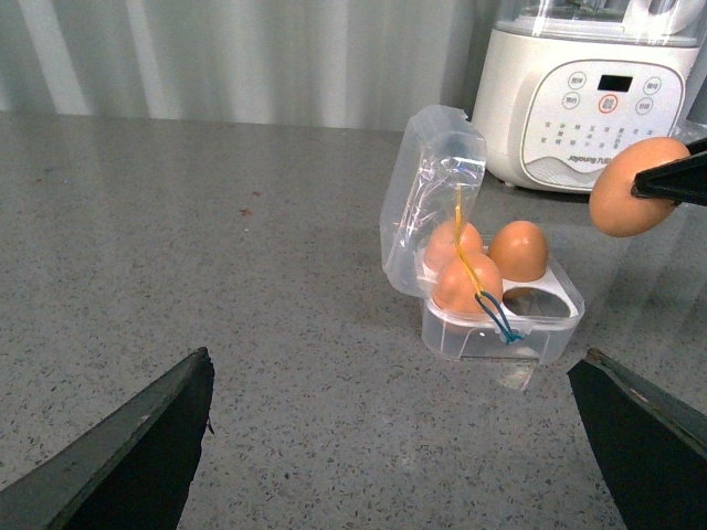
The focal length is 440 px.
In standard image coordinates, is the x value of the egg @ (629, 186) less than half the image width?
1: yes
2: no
2
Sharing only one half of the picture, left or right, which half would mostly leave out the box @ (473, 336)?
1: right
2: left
2
